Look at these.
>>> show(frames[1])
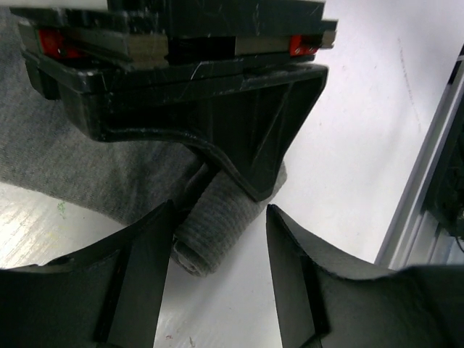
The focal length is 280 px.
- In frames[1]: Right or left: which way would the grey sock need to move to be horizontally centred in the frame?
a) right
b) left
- a)
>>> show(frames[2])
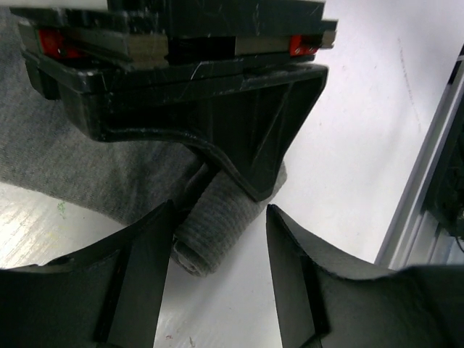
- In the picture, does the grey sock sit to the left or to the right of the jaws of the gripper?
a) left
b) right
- a)
